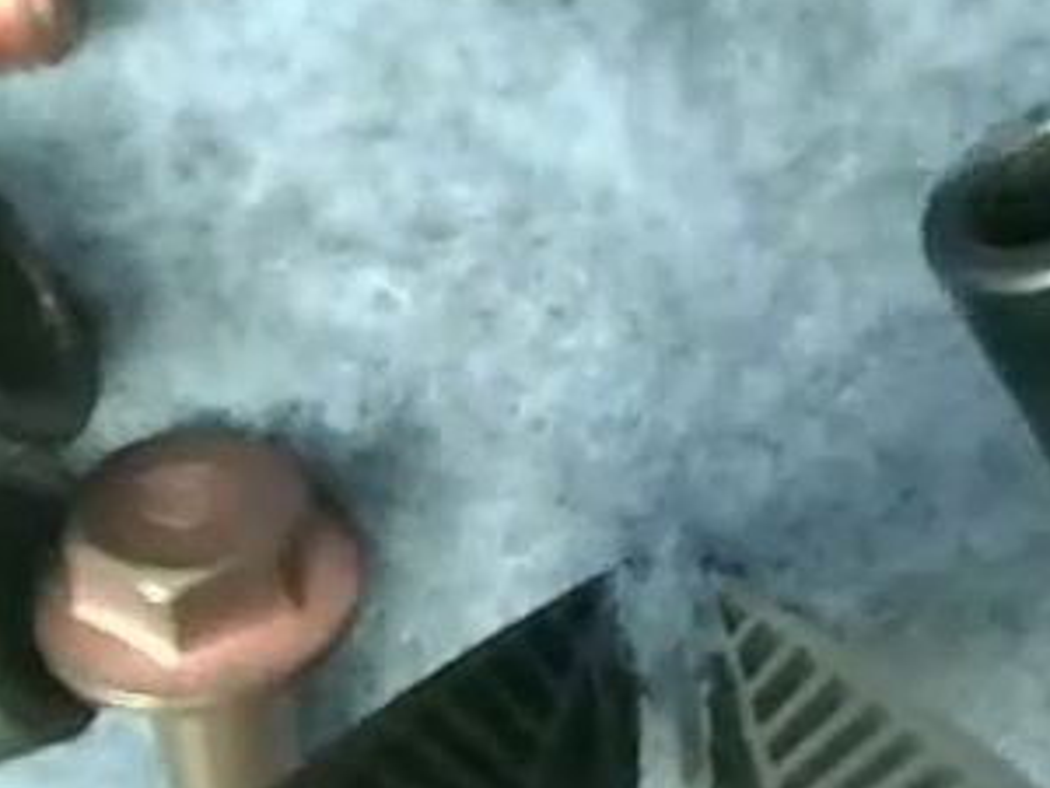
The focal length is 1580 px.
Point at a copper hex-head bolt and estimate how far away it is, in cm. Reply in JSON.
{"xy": [204, 583], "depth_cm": 9.5}
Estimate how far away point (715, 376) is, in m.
0.107
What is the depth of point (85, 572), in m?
0.096
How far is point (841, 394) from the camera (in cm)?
10.8
